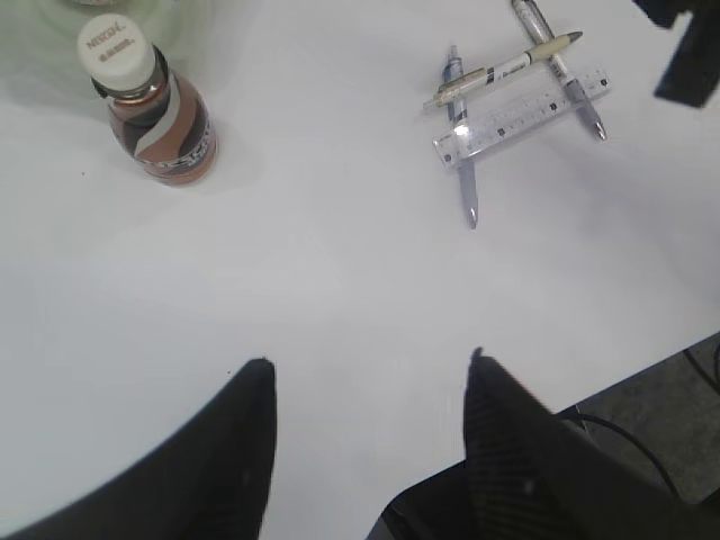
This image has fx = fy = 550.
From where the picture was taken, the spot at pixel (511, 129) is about 442 millimetres away.
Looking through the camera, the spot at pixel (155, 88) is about 285 millimetres away.
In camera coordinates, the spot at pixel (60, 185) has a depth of 404 millimetres.
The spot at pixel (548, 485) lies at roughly 74 millimetres from the camera.
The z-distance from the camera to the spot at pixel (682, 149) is 471 millimetres.
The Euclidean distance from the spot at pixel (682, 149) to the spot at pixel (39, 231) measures 510 millimetres.
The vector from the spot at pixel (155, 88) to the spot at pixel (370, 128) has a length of 191 millimetres.
